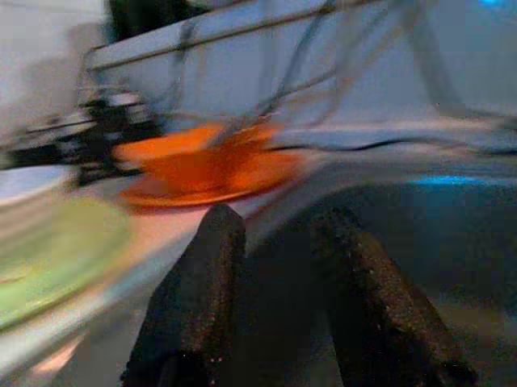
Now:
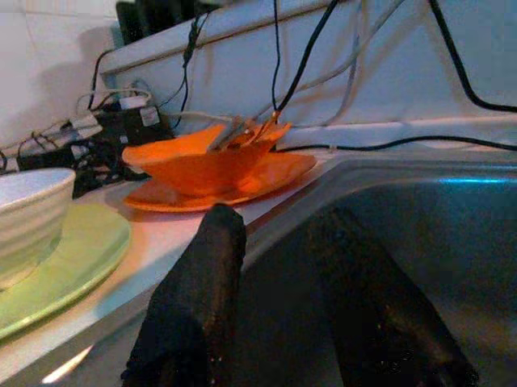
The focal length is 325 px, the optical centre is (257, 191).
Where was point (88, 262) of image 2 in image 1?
[88, 254]
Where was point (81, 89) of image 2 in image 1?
[68, 85]
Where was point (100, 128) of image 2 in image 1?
[87, 125]
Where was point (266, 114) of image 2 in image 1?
[255, 115]
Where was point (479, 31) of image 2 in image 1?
[455, 43]
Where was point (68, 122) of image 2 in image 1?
[54, 117]
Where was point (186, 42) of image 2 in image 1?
[177, 42]
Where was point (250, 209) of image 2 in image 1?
[241, 204]
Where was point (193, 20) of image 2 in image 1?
[184, 21]
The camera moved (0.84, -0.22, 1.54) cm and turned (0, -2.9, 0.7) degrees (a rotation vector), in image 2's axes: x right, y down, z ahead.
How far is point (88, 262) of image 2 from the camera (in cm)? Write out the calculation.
Match in image 1: (88, 254)
Lens distortion: small
Corrected for the turn = (88, 254) rotated by (0, 2.9, -0.7) degrees = (109, 254)
Disparity in x = 109 - 88 = 21 px
Pixels from centre = 109 - 257 = -148 px
Depth = (focal length × move right - pixels from centre × move ahead) / disparity = (325 × 0.84 - (-148) × 1.54) / 21 = (273 - (-227.92)) / 21 = 500.92 / 21 = 23.9 cm
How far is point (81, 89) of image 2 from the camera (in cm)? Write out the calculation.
Match in image 1: (68, 85)
Lens distortion: small
Corrected for the turn = (68, 85) rotated by (0, 2.9, -0.7) degrees = (88, 90)
Disparity in x = 88 - 81 = 7 px, too small to triangulate
Depth by eye ≈ 75.0 cm
